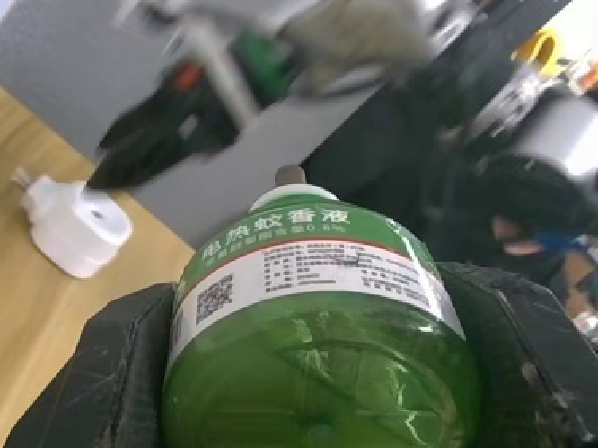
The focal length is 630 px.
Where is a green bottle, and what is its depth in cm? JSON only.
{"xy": [320, 386], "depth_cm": 7.2}
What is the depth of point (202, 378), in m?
0.074
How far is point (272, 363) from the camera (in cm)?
7.1
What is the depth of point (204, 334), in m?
0.075
